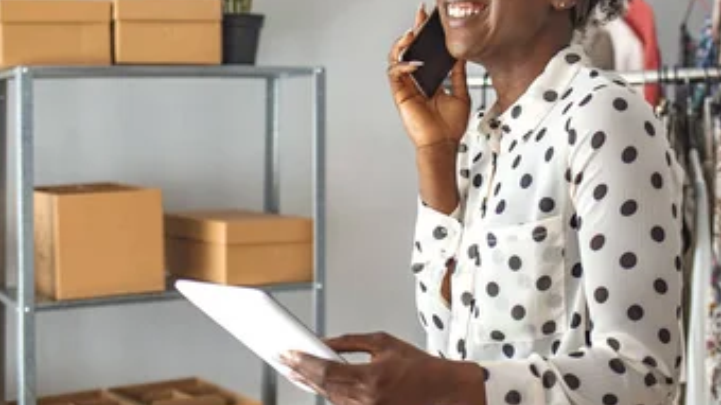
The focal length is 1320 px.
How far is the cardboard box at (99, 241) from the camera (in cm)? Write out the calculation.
Edge pixels: (34, 241), (165, 241)
Actual size ≈ 28.1 cm
Size in the image = 165 - 34 = 131 px
Distance from the camera = focal length * actual size / size in the image = 1320 * 28.1 / 131 = 283.1 cm
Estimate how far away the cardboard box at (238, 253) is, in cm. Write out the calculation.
Edge pixels: (166, 248), (312, 248)
Actual size ≈ 33.4 cm
Size in the image = 312 - 166 = 146 px
Distance from the camera = focal length * actual size / size in the image = 1320 * 33.4 / 146 = 302.0 cm
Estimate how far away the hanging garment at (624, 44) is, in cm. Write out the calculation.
Edge pixels: (619, 16), (632, 72)
Actual size ≈ 15.5 cm
Size in the image = sqrt((632 - 619)^2 + (72 - 16)^2) = 57 px
Distance from the camera = focal length * actual size / size in the image = 1320 * 15.5 / 57 = 358.9 cm
